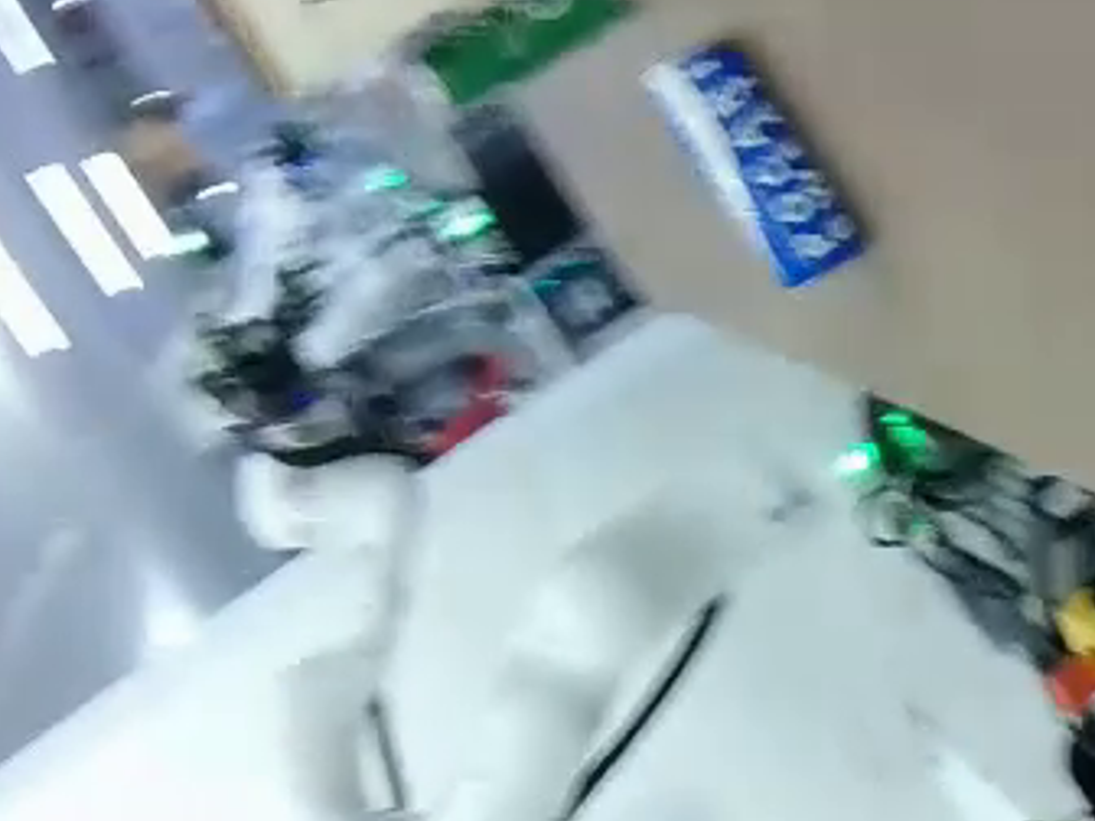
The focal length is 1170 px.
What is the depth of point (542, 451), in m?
1.94
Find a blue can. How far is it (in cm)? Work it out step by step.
Location: (712, 92)
Edge pixels: (684, 53), (826, 268)
Size in pixels = √((826 − 684)² + (268 − 53)²) = 258 px
Physical size ≈ 13.3 cm
Depth = focal length × physical size ÷ size in pixels = 1170 × 13.3 ÷ 258 = 60.3 cm
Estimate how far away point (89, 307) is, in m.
5.31
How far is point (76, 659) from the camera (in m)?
3.17
